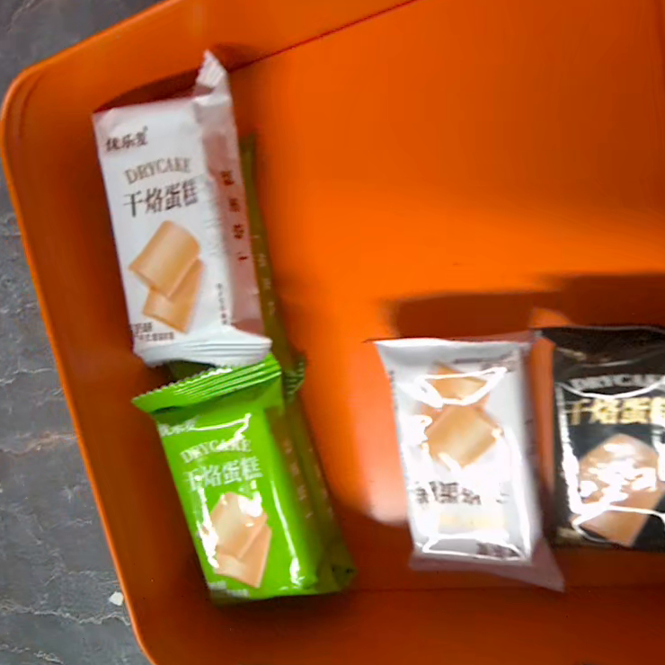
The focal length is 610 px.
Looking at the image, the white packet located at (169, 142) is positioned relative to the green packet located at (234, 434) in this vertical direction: up.
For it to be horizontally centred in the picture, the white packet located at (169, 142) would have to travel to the right.
